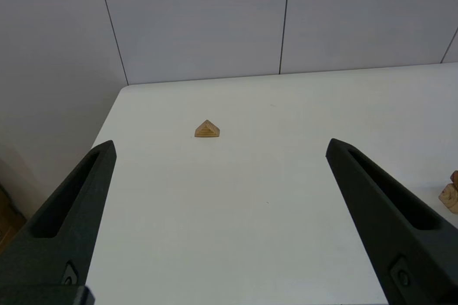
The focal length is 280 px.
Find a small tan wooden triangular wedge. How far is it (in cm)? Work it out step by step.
Location: (207, 129)
Edge pixels: (197, 128), (218, 128)
Apparent size = 218 − 197 = 21 px
Actual size ≈ 4.2 cm
Distance = focal length × actual size / apparent size = 280 × 4.2 / 21 = 56.0 cm
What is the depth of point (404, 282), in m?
0.073
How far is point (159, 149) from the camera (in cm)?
51.9
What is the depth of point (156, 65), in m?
0.710
